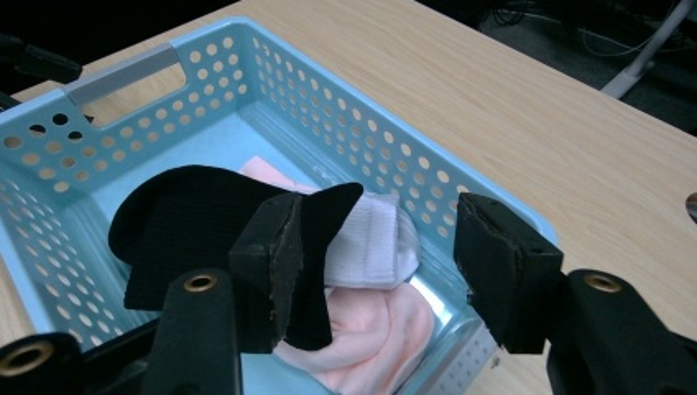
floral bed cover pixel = not in the image
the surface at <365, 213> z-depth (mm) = 253
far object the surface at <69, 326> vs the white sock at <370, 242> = white sock at <370, 242>
